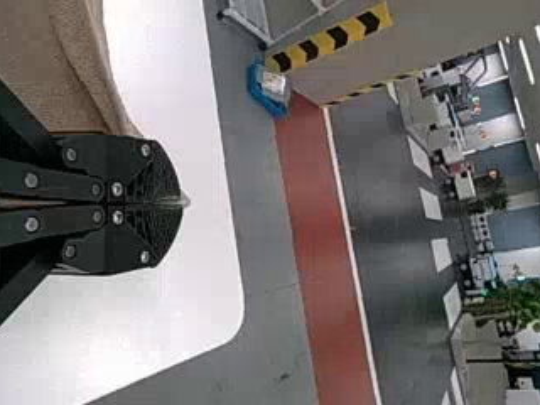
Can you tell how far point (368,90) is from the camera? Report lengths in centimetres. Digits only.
271.3

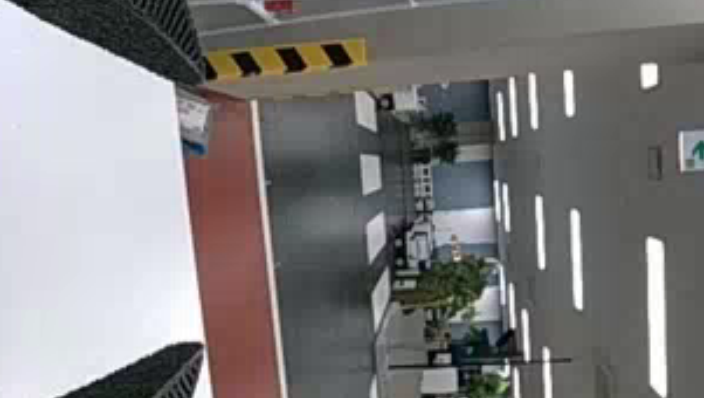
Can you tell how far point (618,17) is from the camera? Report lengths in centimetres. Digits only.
182.6

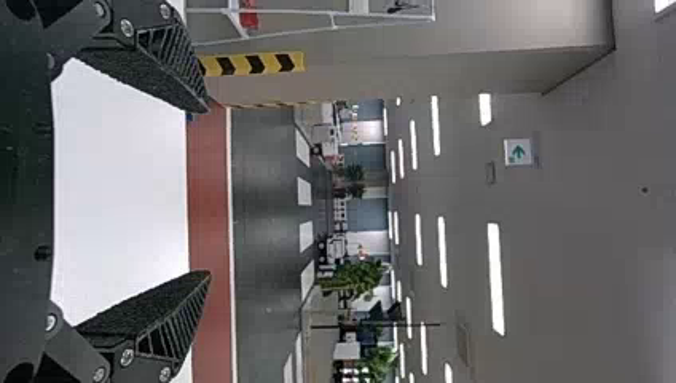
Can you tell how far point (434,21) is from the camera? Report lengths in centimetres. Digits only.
210.7

